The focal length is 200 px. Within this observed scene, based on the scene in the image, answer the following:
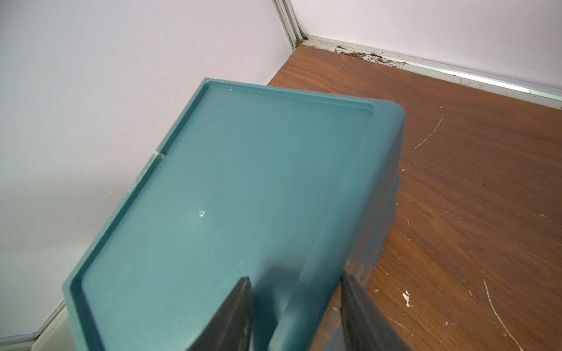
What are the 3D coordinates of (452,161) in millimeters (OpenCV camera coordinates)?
(246, -19, 288)

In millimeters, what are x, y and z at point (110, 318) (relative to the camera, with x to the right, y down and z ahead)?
(-114, 87, 128)

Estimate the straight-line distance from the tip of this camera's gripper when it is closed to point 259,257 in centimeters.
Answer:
1.8

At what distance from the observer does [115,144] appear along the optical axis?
1.380 ft

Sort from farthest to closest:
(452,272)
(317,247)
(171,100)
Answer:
(171,100)
(452,272)
(317,247)

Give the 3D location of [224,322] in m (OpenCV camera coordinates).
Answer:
(-0.021, 0.048, 0.069)

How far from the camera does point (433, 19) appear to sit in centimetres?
32.2

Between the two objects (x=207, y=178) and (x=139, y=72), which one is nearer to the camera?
(x=207, y=178)

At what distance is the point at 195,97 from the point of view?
19.0 centimetres

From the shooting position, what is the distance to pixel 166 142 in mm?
180

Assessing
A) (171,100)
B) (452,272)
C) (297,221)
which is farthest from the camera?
(171,100)

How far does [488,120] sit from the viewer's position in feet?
0.96

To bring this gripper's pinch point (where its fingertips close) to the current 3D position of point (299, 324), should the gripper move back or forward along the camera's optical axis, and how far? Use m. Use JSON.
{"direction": "back", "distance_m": 0.021}

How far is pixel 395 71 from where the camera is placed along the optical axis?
397 millimetres

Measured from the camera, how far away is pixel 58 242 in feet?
1.42

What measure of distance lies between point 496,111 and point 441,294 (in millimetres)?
264

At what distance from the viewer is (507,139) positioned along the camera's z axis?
0.27m

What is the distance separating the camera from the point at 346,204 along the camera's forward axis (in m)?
0.09

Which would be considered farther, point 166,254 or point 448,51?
point 448,51

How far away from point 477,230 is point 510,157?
0.11 metres

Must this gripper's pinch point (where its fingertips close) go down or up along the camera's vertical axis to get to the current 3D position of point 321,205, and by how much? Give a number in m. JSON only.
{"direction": "up", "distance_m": 0.037}

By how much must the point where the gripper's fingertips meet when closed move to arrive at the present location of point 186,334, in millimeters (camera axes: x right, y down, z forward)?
(-51, 26, 6)

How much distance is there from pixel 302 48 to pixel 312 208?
58.2cm

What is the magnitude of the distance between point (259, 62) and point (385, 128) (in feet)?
1.75

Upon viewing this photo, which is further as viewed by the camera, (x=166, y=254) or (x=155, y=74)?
(x=155, y=74)

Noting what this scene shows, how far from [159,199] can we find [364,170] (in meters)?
0.15

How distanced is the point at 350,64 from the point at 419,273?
1.356 feet
